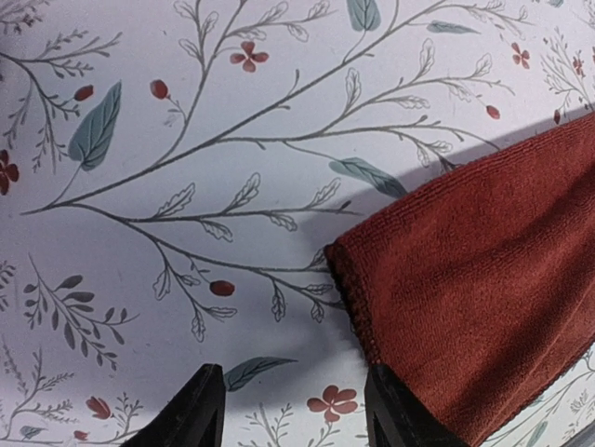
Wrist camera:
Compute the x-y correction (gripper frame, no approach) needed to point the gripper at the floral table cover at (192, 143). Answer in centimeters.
3.4 centimeters left, then 6.7 centimeters up
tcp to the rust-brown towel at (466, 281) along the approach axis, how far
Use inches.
~0.9 inches
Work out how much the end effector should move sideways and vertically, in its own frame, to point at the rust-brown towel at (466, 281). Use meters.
0.064 meters right, then 0.020 meters up
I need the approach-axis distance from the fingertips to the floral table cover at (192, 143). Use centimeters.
~3.8 centimeters
